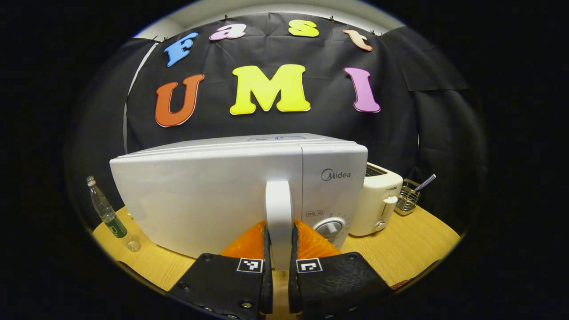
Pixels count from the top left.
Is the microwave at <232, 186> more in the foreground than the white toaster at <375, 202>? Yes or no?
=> yes
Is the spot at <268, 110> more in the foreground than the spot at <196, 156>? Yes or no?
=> no
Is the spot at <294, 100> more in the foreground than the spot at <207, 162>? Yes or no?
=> no
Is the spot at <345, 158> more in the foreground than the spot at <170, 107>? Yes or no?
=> yes
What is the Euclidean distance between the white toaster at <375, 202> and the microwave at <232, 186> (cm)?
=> about 24.0 centimetres
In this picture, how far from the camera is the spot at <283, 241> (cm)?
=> about 10.3 centimetres
